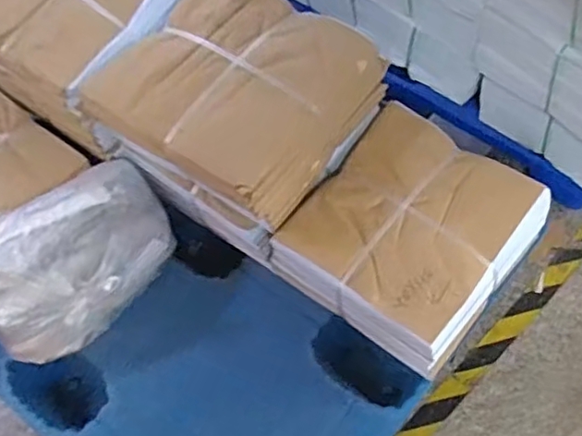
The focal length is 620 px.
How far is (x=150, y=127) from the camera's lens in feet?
4.207

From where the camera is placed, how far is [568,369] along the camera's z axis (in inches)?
50.41

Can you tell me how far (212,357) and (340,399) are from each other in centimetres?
29.6

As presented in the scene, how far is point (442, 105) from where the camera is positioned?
1591mm

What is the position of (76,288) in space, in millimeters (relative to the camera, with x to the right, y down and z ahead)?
(-406, 143, 1272)

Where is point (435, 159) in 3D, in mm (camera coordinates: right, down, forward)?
(292, -117, 1236)

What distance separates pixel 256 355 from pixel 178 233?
34.2 centimetres

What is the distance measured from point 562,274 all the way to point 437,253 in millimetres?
463

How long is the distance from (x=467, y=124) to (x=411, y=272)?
1.965 feet

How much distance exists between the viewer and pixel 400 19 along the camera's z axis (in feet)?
4.971

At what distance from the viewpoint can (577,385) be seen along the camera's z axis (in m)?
1.260

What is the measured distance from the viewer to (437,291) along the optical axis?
1103mm

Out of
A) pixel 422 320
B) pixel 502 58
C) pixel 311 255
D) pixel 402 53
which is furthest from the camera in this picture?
pixel 402 53

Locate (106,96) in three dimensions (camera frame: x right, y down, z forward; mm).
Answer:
(-344, -226, 1310)

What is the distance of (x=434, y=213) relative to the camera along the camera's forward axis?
118.5 cm

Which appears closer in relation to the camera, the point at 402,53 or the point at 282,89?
the point at 282,89

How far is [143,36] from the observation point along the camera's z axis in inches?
52.40

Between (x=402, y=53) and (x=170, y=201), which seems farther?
(x=402, y=53)

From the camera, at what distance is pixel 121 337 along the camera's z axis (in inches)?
54.26

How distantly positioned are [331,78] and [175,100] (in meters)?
0.303

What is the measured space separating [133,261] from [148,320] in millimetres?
150

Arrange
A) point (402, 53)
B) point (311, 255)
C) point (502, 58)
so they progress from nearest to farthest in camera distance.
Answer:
point (311, 255) < point (502, 58) < point (402, 53)

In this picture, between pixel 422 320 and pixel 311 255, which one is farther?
pixel 311 255
